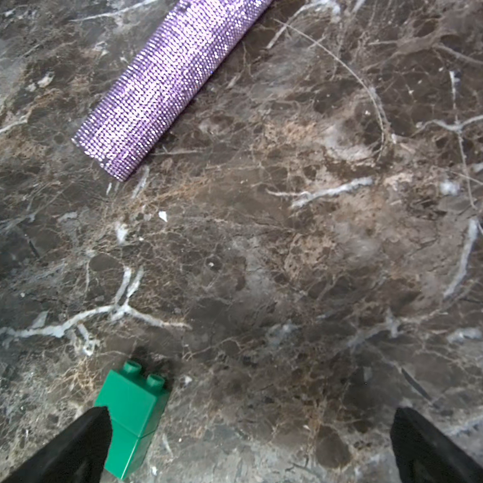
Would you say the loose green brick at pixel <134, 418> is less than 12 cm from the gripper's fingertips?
yes
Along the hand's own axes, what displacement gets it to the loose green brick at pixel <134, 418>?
left: 5.9 cm, then down: 4.4 cm, then forward: 3.2 cm
